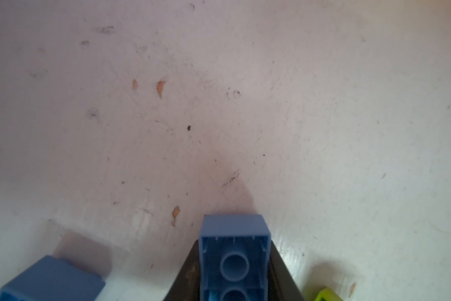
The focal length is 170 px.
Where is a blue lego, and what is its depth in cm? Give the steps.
Location: (224, 281)
Endpoints: (199, 262), (268, 262)
Apparent size = 268 - 199 = 69 px
Physical size ~ 3.0 cm
Distance from the camera = focal length * physical size / apparent size = 170 * 3.0 / 69 = 7.4 cm
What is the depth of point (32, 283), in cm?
7.4
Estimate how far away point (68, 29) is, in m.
0.083
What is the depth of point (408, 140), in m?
0.107
